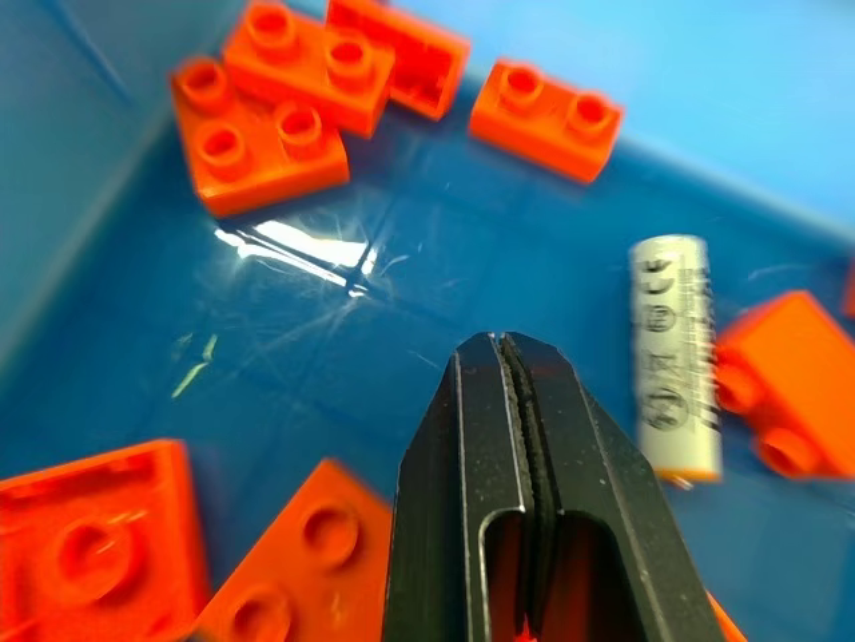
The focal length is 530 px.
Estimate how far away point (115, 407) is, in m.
0.107
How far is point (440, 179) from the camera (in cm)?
13.0
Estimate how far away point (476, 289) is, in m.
0.123
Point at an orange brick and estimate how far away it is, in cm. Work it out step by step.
Location: (790, 383)
Endpoints: (784, 294), (784, 475)
Size in the image = 475 − 294 = 181 px
Actual size ≈ 3.7 cm
Depth = focal length × actual size ÷ size in the image = 530 × 3.7 ÷ 181 = 10.8 cm
